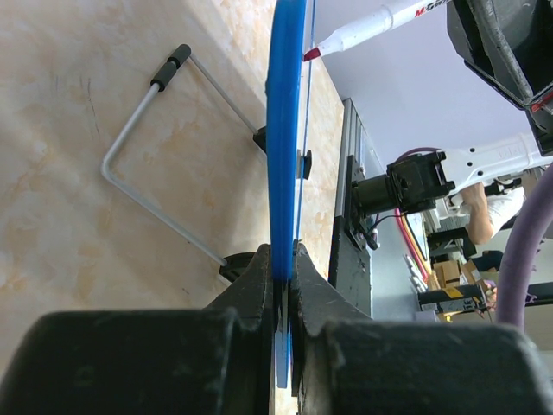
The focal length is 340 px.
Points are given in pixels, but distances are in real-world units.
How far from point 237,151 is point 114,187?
13.9 cm

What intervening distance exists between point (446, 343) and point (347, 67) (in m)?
0.781

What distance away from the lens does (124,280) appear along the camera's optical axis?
182mm

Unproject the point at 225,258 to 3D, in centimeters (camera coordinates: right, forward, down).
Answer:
(-4.2, 25.5, 3.8)

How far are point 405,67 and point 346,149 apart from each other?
0.809ft

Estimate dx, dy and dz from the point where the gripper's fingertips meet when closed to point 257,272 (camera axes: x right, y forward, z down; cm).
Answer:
(-0.8, -4.3, 0.1)

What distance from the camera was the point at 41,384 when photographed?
0.031 meters

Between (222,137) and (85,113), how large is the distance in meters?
0.127

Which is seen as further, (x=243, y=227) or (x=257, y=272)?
(x=243, y=227)

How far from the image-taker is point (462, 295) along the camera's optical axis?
78.5 centimetres

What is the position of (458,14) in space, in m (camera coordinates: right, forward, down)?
(0.079, 0.149, -0.087)

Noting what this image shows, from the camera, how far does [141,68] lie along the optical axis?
23.2 cm

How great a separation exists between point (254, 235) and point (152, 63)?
0.519ft

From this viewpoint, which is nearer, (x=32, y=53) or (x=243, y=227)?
(x=32, y=53)

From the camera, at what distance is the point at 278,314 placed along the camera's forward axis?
3.76 inches

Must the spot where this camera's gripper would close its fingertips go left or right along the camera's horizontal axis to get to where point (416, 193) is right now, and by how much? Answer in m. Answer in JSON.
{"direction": "right", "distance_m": 0.204}

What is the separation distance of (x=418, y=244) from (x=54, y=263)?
0.988 meters

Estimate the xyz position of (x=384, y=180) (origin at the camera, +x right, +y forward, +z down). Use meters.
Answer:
(0.169, 0.552, -0.045)

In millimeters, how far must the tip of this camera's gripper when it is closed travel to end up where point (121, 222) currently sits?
99

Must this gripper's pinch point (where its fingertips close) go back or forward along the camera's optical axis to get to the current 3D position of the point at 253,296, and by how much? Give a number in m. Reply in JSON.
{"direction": "back", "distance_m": 0.062}

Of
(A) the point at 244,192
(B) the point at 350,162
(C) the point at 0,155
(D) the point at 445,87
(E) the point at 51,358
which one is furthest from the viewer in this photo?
(D) the point at 445,87

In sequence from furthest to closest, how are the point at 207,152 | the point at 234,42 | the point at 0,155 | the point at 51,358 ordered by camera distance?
the point at 234,42 → the point at 207,152 → the point at 0,155 → the point at 51,358

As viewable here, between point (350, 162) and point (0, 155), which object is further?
point (350, 162)

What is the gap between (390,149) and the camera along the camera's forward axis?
874 millimetres

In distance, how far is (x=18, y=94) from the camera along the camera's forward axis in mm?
158

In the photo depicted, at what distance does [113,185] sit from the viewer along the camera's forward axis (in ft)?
0.623

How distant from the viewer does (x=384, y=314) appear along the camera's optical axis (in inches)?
22.74
